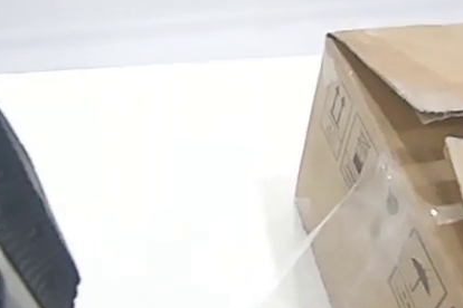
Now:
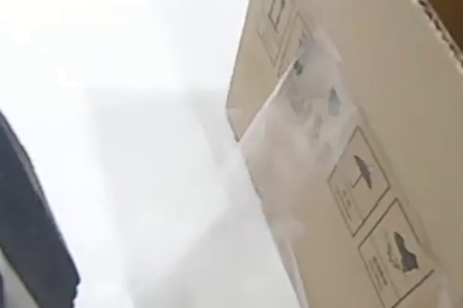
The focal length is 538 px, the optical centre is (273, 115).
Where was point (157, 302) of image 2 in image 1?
out of view
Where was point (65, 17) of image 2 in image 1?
[145, 108]
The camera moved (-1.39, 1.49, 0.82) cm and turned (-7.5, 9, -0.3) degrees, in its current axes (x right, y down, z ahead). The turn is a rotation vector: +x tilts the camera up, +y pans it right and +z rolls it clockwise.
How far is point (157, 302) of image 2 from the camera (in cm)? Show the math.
Match in image 1: out of view, so can't triangulate
Depth by eye ≈ 31.9 cm
